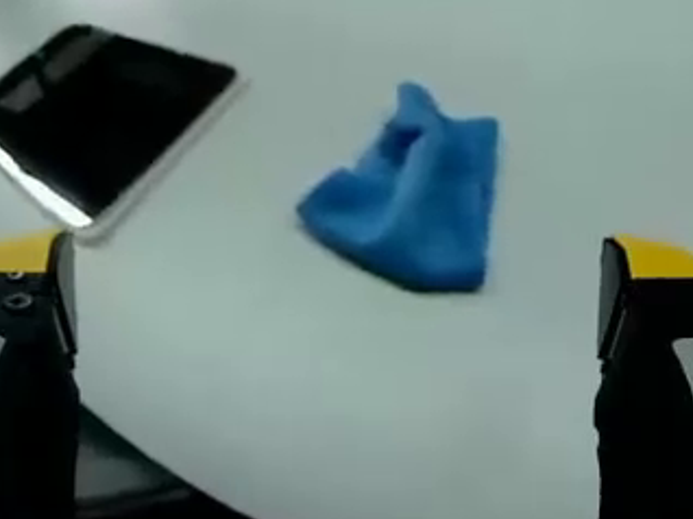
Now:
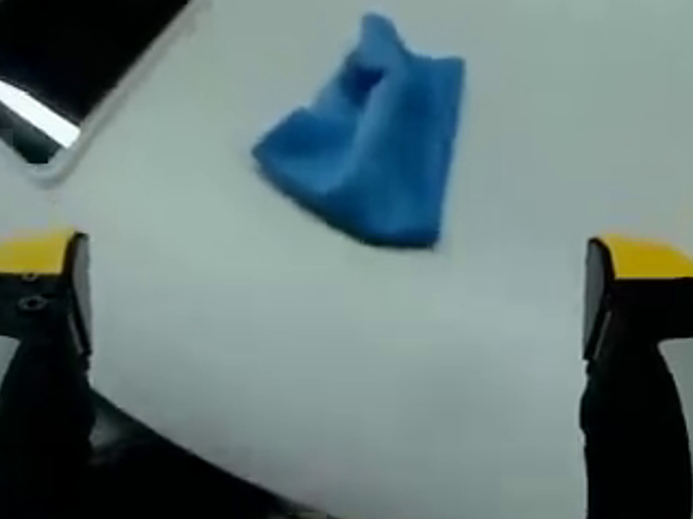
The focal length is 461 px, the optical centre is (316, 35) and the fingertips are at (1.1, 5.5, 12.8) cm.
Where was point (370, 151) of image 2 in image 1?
[410, 204]
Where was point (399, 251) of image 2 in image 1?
[442, 296]
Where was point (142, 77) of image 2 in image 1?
[189, 146]
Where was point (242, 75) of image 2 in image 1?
[284, 144]
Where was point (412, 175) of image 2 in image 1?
[453, 225]
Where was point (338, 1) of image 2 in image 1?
[373, 76]
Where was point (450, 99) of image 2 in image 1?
[486, 156]
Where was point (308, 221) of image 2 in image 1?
[349, 271]
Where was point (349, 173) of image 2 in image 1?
[390, 225]
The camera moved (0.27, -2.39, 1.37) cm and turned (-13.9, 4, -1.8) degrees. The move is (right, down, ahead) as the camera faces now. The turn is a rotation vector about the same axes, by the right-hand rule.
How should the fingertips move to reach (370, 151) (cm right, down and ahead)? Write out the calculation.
Match in image 1: (410, 204)
Lens distortion: too large to triangulate
Estimated depth: about 19.6 cm
Right of the camera: about 2.4 cm
Down from the camera: about 5.1 cm
From the fingertips = (right, down, depth) - fingertips = (2.4, 5.1, 19.6) - (1.1, 5.5, 12.8) = (1.3, -0.4, 6.8) cm
If I closed now, would that point be between the fingertips? no
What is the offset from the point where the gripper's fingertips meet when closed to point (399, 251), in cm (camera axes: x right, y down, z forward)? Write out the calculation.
Match in image 1: (442, 296)
Lens distortion: too large to triangulate
Estimated depth: about 18.6 cm
Right of the camera: about 3.7 cm
Down from the camera: about 9.6 cm
From the fingertips = (right, down, depth) - fingertips = (3.7, 9.6, 18.6) - (1.1, 5.5, 12.8) = (2.6, 4.1, 5.8) cm
If I closed now, would that point be between the fingertips? no
